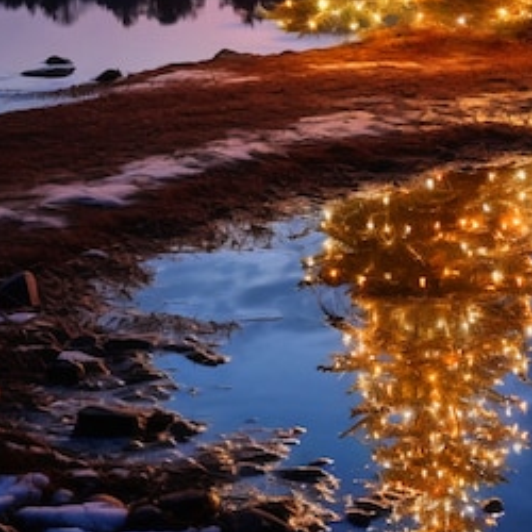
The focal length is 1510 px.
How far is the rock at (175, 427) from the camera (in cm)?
577.7
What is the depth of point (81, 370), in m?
6.39
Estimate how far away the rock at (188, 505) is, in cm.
493.2
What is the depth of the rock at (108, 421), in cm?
569.5
